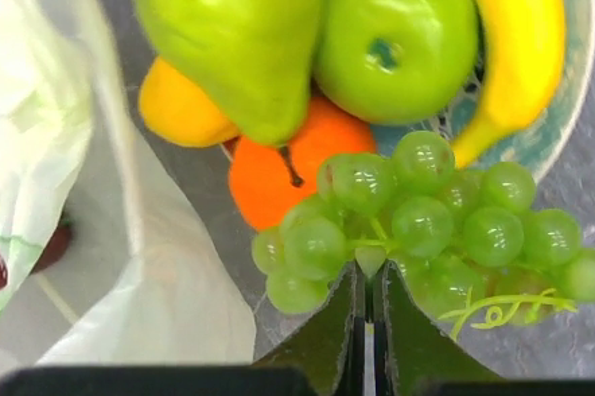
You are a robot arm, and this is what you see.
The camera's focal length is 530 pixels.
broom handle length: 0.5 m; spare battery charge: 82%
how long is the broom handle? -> 0.5 m
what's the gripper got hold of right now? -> a bunch of green grapes
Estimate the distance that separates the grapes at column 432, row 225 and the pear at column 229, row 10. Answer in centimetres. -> It's about 10.3 centimeters.
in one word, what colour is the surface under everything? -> grey
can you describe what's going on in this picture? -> a gripper is at the stem of a bunch of green grapes, over a grey surface. behind it there's a bowl or plate with a green pear, a green apple, a banana and an orange fruit, plus something yellow beside them. a whitish plastic bag sits on the left with something dark red partly showing.
